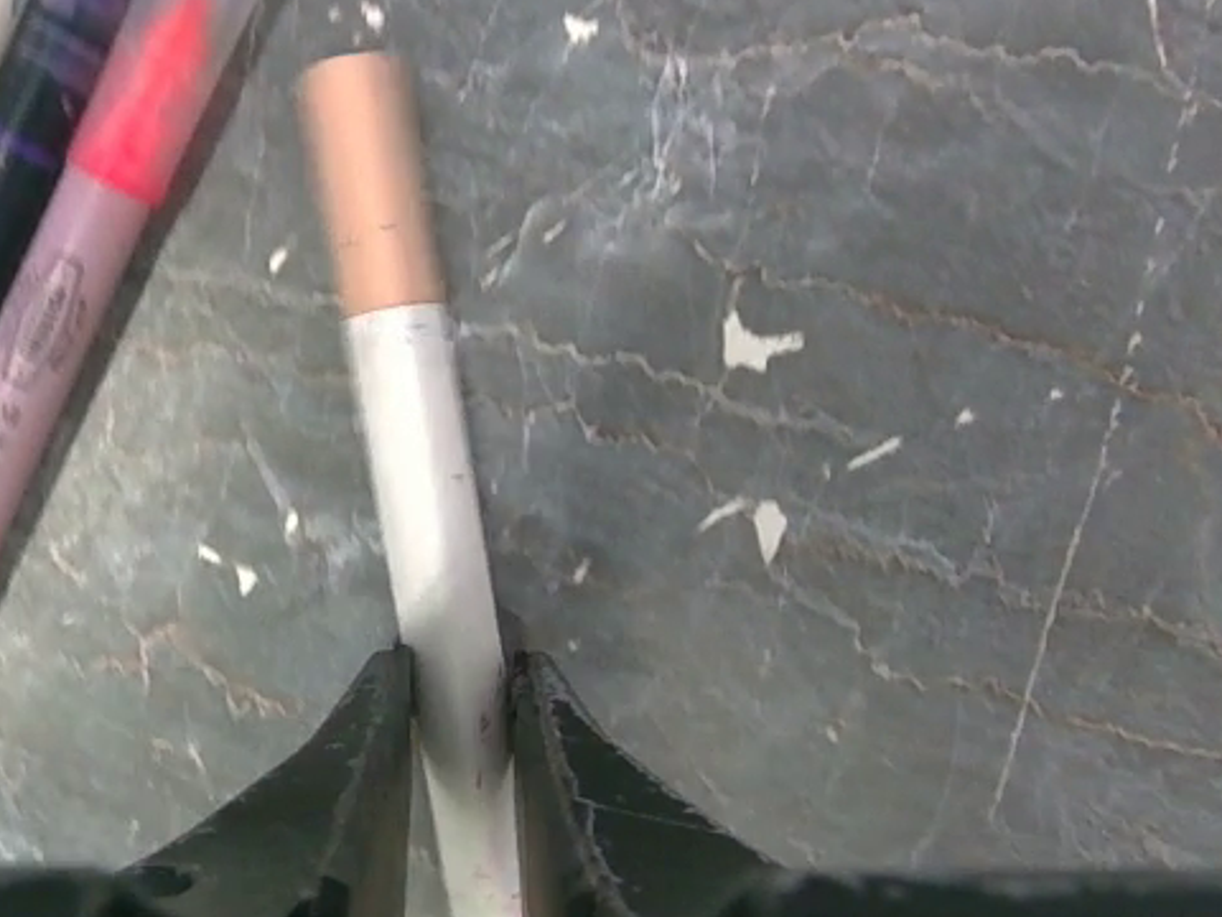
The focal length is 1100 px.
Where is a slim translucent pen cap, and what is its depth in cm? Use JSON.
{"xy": [118, 131], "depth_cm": 13.1}
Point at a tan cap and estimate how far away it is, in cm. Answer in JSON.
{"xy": [357, 105], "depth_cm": 13.5}
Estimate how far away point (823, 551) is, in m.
0.15
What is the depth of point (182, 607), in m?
0.15
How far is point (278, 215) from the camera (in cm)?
14.3
